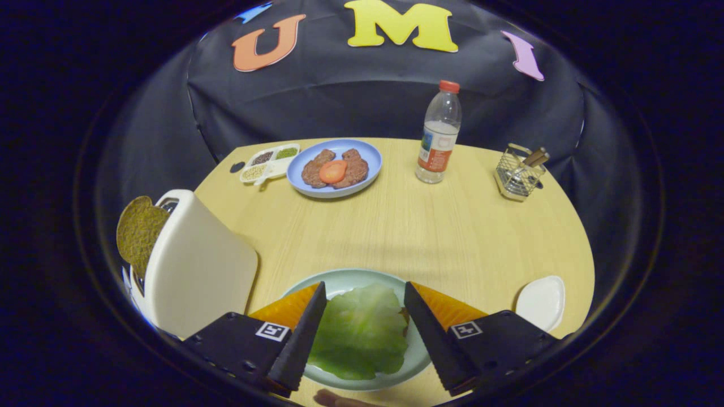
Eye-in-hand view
The z-distance from the camera to the wooden table at (430, 226) is 0.288 m.
The distance between the lens and the point at (302, 259) is 0.249 m.
In the real scene, the point at (307, 336) and the wooden table at (430, 226) are separated by 0.260 m, point to point.
